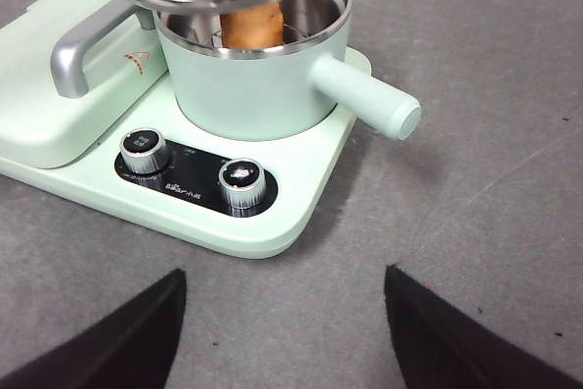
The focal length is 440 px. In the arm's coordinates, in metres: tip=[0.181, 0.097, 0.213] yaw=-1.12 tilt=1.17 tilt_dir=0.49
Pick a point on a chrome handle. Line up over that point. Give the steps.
Chrome handle: at (72, 46)
Going straight down, the gripper lands: below the picture
Gap right in the picture: about -0.165 m
Gap up in the picture: about 0.244 m
Picture right, in the arm's axes = (cos(yaw), sin(yaw)) = (cos(-1.12), sin(-1.12)) = (0.436, -0.900)
Picture up, in the arm's axes = (-sin(yaw), cos(yaw)) = (0.900, 0.436)
Move = gap right * picture right + gap up * picture up = -0.165 * (0.436, -0.900) + 0.244 * (0.900, 0.436) = (0.148, 0.255) m
New position = tip + move = (0.181, 0.097) + (0.148, 0.255) = (0.329, 0.352) m
Distance to move = sqrt(0.148^2 + 0.255^2) = 0.295 m
Lined up before the move (within 0.02 m)? 0.295 >= 0.02, so no
